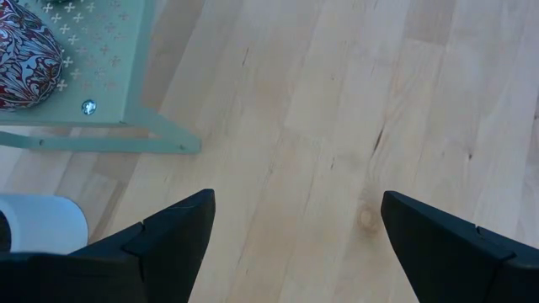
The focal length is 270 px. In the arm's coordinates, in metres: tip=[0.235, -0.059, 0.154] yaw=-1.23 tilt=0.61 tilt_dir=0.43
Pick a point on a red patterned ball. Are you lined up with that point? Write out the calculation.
Red patterned ball: at (24, 55)
Spot straight below the gripper: (293, 216)
Gap right in the image ≈ -0.138 m
Gap up in the image ≈ 0.077 m
Image right, in the arm's axes = (cos(yaw), sin(yaw)) = (cos(-1.23), sin(-1.23)) = (0.334, -0.942)
Image up, in the arm's axes = (-sin(yaw), cos(yaw)) = (0.942, 0.334)
Move = gap right × image right + gap up × image up = -0.138 × (0.334, -0.942) + 0.077 × (0.942, 0.334) = (0.026, 0.156) m
Target = tip + move = (0.235, -0.059) + (0.026, 0.156) = (0.261, 0.097) m
Length of the move = √(0.026² + 0.156²) = 0.158 m
Lined up (within 0.02 m)? 0.158 ≥ 0.02, so no
